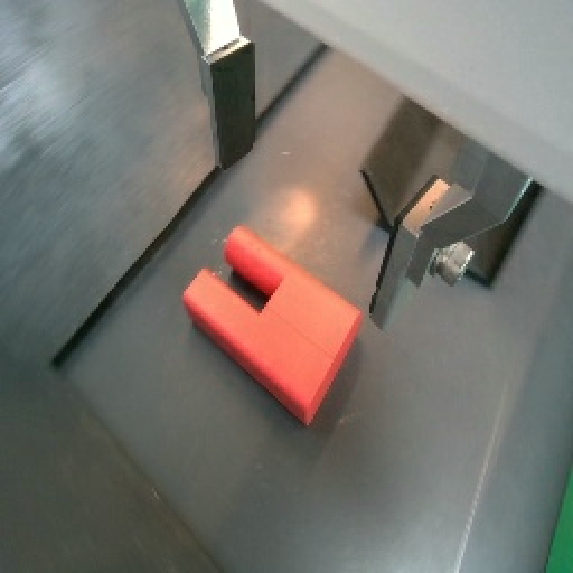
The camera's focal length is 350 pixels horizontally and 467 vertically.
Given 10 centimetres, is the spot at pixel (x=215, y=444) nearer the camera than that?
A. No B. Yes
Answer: A. No
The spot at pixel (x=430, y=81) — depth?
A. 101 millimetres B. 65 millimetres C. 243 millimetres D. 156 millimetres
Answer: B. 65 millimetres
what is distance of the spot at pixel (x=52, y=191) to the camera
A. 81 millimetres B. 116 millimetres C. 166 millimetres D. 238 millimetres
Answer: D. 238 millimetres
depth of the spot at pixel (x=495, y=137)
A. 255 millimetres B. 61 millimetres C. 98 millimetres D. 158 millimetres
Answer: B. 61 millimetres
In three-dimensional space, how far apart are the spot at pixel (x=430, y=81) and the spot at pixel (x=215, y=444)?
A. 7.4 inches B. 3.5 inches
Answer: A. 7.4 inches
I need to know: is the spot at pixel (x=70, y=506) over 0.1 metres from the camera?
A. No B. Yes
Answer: B. Yes
